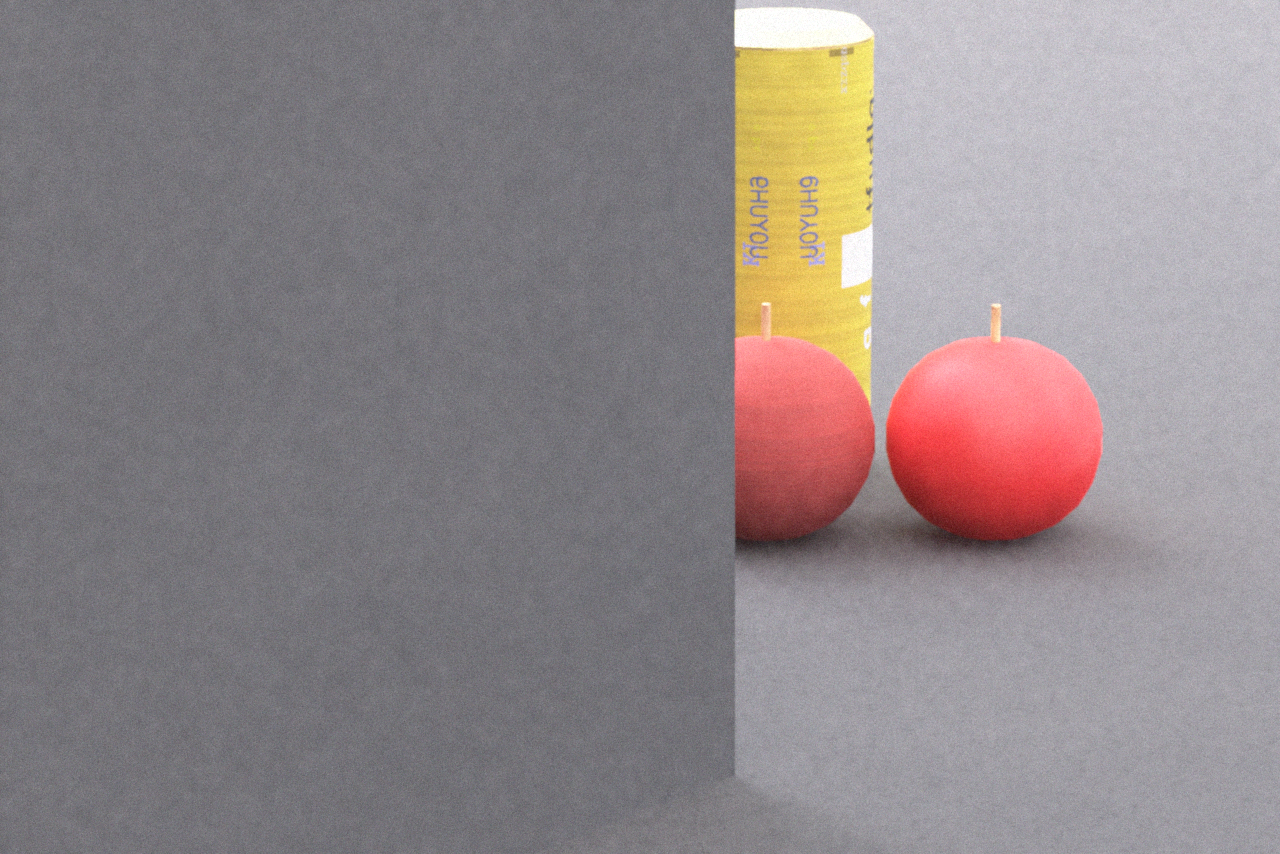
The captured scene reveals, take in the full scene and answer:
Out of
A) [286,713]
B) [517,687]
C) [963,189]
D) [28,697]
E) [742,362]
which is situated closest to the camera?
[28,697]

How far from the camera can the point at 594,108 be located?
0.830m

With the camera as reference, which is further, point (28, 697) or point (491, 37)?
point (491, 37)

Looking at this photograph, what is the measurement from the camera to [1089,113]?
5.778 ft

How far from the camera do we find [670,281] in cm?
85.8

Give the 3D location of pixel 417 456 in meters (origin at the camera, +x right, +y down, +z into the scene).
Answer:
(-0.046, 0.006, 0.806)

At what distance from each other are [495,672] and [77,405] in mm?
137

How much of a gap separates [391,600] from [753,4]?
1320 millimetres

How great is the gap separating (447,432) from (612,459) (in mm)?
53

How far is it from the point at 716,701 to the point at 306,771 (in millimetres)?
129

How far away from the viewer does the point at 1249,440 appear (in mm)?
1196

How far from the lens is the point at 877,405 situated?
1.241 meters

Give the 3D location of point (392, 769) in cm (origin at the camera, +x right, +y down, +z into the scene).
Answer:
(-5.1, 7.1, 81.6)

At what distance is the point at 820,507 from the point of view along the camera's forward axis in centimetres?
107.3

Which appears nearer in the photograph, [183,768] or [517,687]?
[183,768]

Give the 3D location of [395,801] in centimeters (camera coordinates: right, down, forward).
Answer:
(-5.1, 7.8, 81.8)

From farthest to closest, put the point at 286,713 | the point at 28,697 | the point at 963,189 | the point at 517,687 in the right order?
the point at 963,189 → the point at 517,687 → the point at 286,713 → the point at 28,697

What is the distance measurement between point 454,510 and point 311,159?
88 mm

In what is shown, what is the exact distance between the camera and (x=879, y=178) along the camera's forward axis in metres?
1.613

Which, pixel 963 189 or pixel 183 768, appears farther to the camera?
pixel 963 189

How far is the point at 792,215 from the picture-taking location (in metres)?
1.120

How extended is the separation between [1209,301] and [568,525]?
0.585 m

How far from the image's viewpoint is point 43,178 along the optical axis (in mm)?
720
